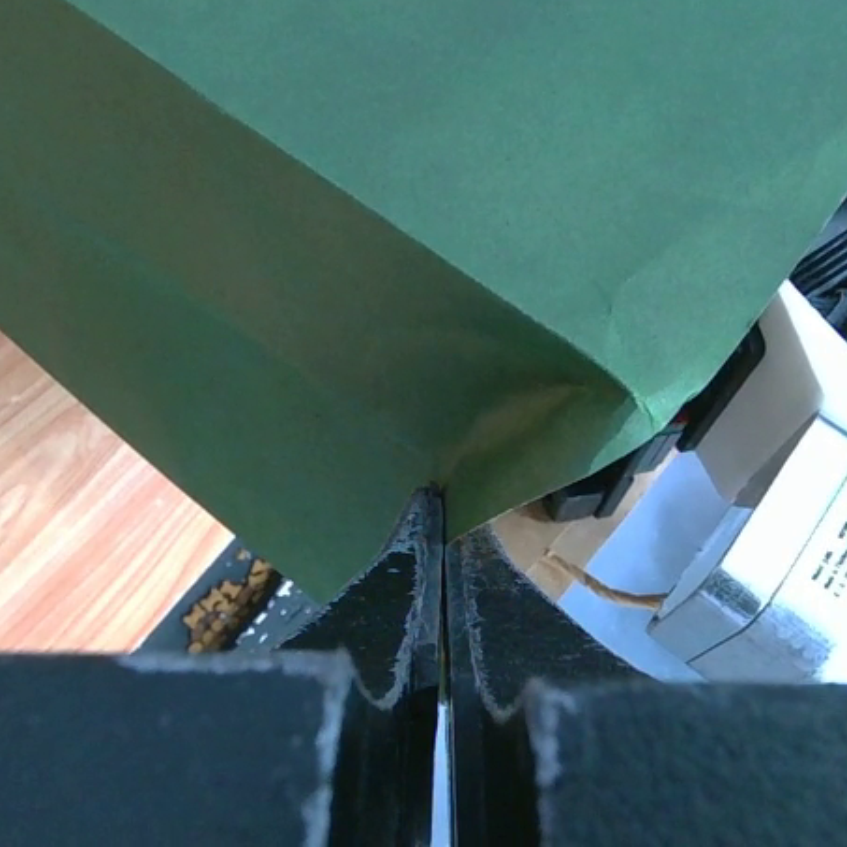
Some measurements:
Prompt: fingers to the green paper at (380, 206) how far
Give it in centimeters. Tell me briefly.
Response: Estimated at 5.9 centimetres.

